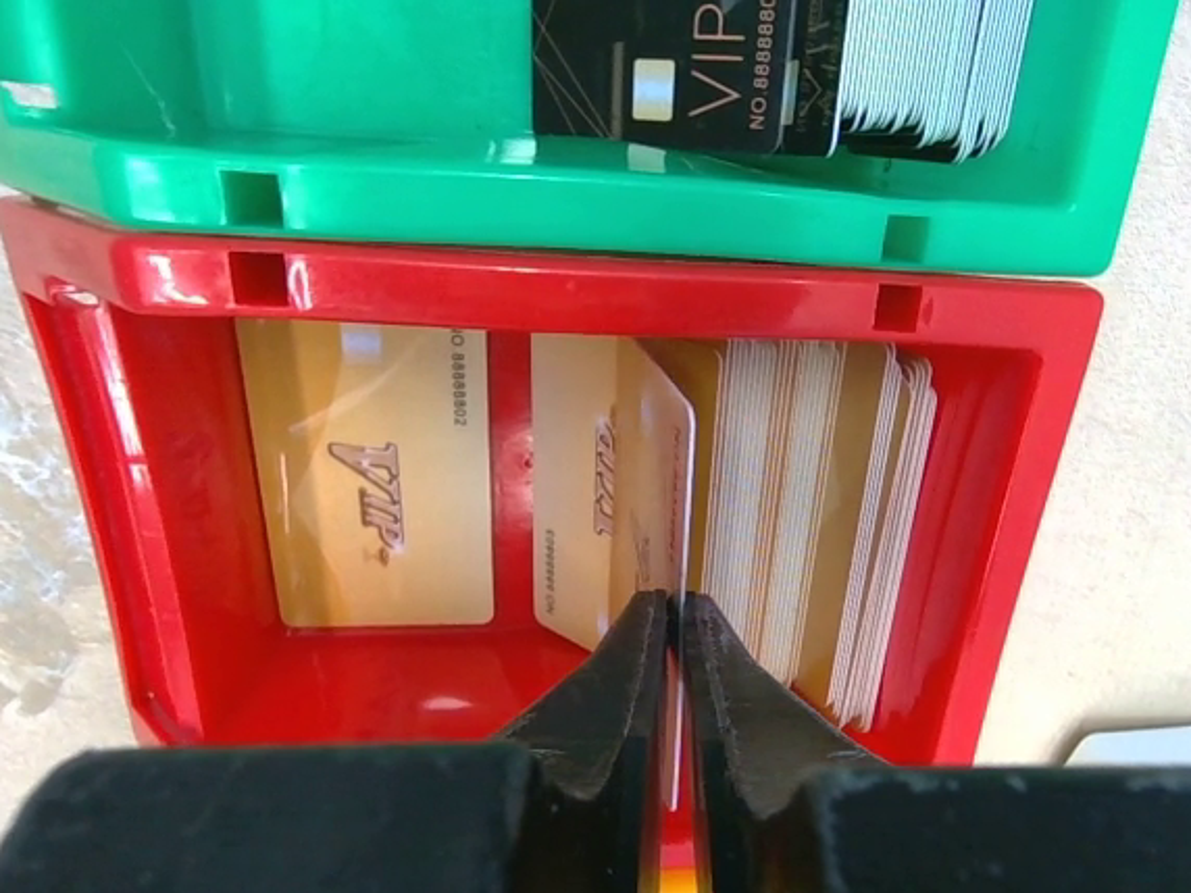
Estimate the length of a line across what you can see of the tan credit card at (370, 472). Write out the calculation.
Real size ~ 5.4 cm
Edges: (258, 475), (489, 469)
Size in pixels = sqrt((489 - 258)**2 + (475 - 469)**2) = 231 px
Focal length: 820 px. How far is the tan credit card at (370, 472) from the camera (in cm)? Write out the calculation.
Distance from the camera = focal length * real size / size in pixels = 820 * 5.4 / 231 = 19.2 cm
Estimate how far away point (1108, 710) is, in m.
0.28
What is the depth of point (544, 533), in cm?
20.9
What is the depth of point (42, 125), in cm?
11.4
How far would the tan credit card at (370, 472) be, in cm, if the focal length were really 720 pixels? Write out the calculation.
Distance from the camera = focal length * real size / size in pixels = 720 * 5.4 / 231 = 16.8 cm
